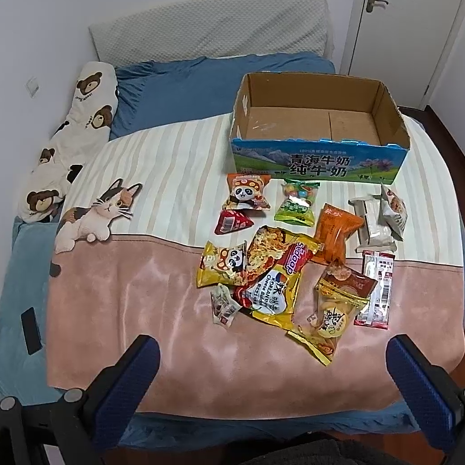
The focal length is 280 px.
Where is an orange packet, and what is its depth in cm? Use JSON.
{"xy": [335, 233], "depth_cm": 47.5}
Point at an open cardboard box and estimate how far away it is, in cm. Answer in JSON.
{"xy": [317, 161], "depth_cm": 47.9}
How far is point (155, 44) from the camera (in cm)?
124.0
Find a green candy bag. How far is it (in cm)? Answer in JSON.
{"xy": [298, 202], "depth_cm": 50.6}
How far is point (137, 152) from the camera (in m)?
0.55
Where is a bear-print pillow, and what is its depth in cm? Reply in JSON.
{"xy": [69, 148], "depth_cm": 93.7}
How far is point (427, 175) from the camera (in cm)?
53.0
